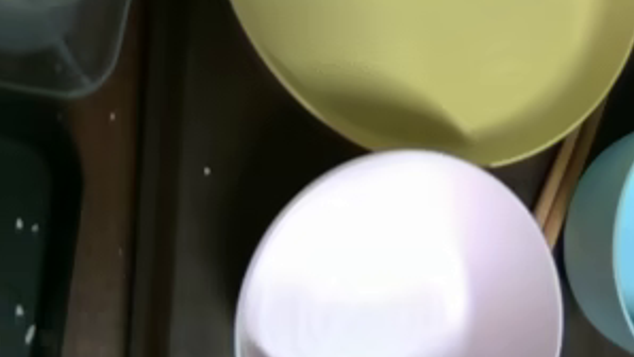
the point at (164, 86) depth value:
251mm
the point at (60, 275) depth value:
234mm
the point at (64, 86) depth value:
238mm
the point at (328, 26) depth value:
270mm
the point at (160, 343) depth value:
245mm
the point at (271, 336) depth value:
257mm
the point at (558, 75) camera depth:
297mm
